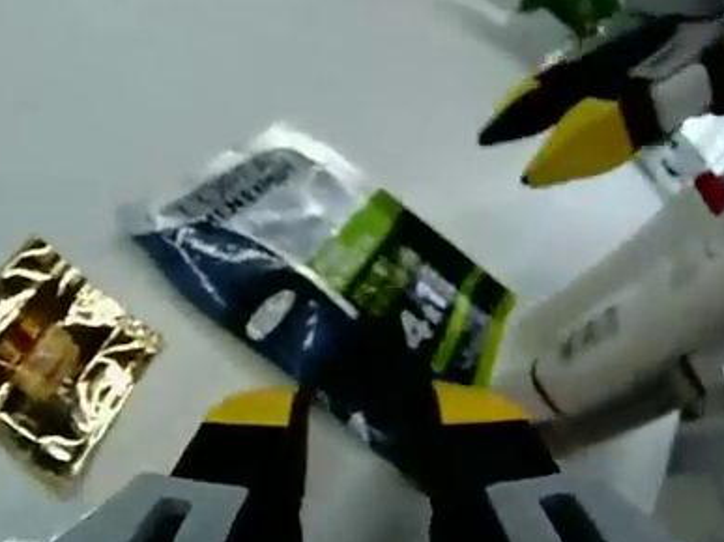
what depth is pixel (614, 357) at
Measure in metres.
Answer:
0.113
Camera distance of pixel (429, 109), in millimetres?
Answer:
304
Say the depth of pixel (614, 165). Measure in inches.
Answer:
5.6
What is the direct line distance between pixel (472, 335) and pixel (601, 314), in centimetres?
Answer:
6.8
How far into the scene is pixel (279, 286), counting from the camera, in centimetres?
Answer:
14.7
